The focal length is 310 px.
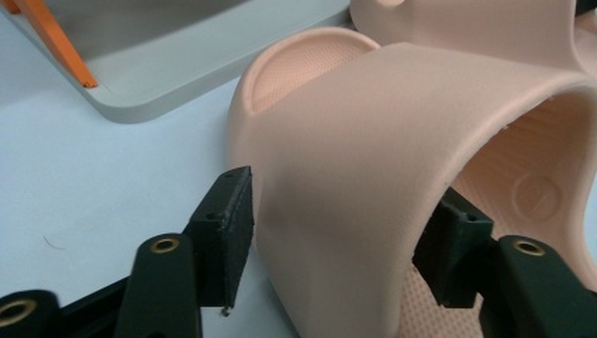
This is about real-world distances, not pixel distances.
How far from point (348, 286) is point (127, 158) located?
5.17 inches

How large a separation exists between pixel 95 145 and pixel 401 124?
154 millimetres

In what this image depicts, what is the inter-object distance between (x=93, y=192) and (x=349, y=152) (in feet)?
0.409

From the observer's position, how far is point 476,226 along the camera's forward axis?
6.5 cm

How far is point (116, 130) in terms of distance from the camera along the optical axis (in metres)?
0.164

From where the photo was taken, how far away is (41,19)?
15.0 centimetres

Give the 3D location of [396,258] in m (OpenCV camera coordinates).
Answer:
(0.020, 0.018, 0.061)

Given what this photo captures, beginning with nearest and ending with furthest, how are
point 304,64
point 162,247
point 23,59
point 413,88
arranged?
point 162,247
point 413,88
point 304,64
point 23,59

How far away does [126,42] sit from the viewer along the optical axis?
0.202 meters

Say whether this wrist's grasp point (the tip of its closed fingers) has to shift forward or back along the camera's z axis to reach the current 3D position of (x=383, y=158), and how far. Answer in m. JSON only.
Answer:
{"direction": "back", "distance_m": 0.041}

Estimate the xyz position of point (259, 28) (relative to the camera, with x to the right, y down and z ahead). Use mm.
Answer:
(-29, -105, 227)

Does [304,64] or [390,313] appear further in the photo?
[304,64]

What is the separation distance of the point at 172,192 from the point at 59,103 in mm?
96

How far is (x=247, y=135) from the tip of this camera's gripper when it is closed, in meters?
0.037

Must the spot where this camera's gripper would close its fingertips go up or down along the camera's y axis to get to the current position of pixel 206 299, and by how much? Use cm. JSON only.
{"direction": "down", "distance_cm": 2.1}

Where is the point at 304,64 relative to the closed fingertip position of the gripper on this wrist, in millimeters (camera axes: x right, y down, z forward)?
(-6, -62, 44)

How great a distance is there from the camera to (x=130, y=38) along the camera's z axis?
0.205m

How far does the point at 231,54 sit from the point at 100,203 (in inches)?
4.82

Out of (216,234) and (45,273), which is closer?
(216,234)

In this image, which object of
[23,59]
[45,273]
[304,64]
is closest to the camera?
[45,273]

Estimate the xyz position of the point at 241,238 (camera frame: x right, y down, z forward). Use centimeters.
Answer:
(-1.5, 1.8, 7.9)

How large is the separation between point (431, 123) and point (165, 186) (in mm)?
121

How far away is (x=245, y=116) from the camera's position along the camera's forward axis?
0.127m

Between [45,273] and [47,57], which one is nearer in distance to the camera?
[45,273]

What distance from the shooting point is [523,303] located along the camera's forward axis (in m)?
0.051

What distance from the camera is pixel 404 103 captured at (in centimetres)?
8.1

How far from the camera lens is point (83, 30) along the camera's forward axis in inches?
8.12
